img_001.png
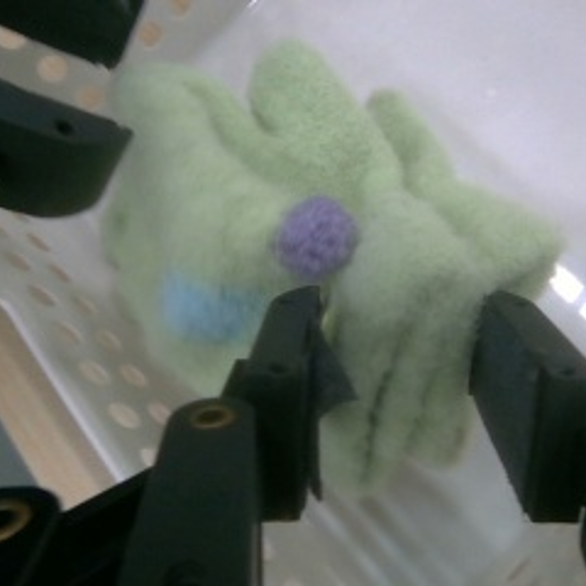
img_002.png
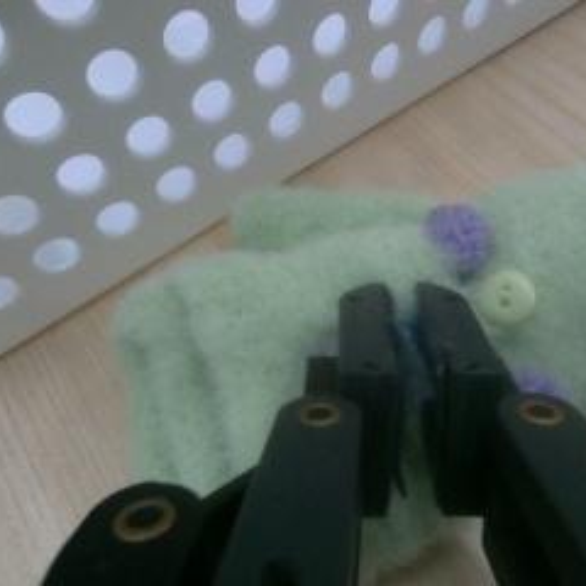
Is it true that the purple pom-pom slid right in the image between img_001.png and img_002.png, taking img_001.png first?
Yes.
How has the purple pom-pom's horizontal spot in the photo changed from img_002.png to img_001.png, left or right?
Left.
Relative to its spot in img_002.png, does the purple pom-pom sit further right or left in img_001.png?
Left.
